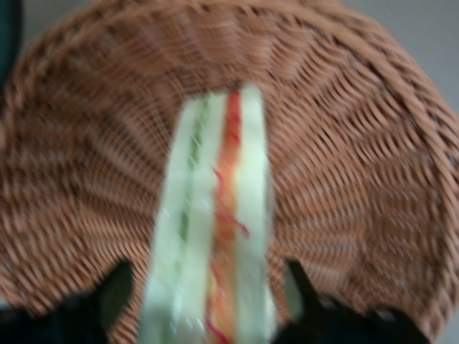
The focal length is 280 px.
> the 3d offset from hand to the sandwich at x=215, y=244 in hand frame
Right: 0.005 m, up: 0.032 m, back: 0.044 m
